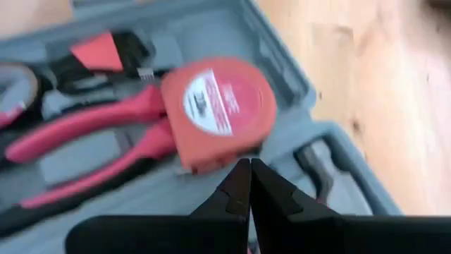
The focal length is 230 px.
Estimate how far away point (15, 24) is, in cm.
17.1
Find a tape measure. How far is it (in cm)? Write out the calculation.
Pixel: (218, 95)
Edges: (171, 125), (273, 96)
Size in pixels = sqrt((273 - 171)^2 + (125 - 96)^2) = 106 px
True size ≈ 5.2 cm
Distance = focal length * true size / size in pixels = 230 * 5.2 / 106 = 11.3 cm
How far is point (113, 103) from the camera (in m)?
0.14
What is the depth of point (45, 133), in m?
0.12
